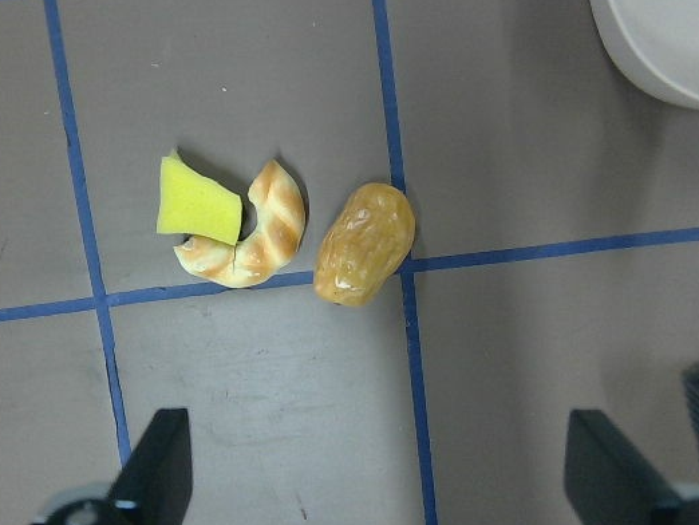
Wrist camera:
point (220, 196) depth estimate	451mm.
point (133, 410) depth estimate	486mm.
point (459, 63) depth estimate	460mm.
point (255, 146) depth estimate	467mm.
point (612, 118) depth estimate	464mm.
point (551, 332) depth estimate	478mm.
